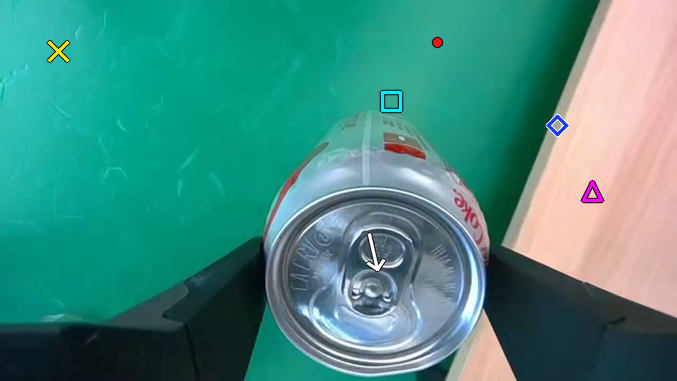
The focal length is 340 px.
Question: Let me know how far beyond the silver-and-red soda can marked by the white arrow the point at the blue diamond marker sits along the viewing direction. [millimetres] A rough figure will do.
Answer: 105

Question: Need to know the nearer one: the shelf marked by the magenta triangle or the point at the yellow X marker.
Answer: shelf marked by the magenta triangle

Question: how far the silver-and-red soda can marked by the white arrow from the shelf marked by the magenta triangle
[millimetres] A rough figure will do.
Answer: 156

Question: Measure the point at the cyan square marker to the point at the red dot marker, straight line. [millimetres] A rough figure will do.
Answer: 50

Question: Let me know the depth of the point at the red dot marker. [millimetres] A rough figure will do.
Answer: 225

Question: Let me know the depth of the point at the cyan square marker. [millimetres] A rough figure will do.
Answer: 223

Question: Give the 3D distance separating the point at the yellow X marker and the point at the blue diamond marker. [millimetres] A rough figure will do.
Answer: 305

